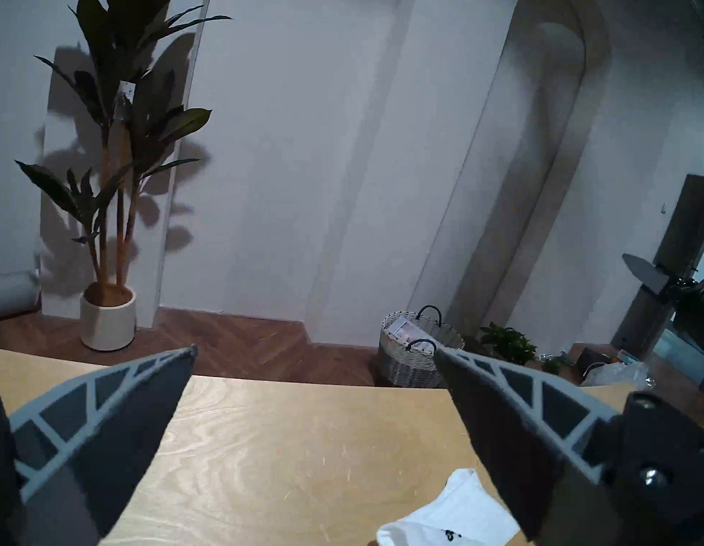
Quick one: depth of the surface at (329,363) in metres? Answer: 1.74m
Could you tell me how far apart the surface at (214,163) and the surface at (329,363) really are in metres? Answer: 1.09m
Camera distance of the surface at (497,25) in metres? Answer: 1.45m
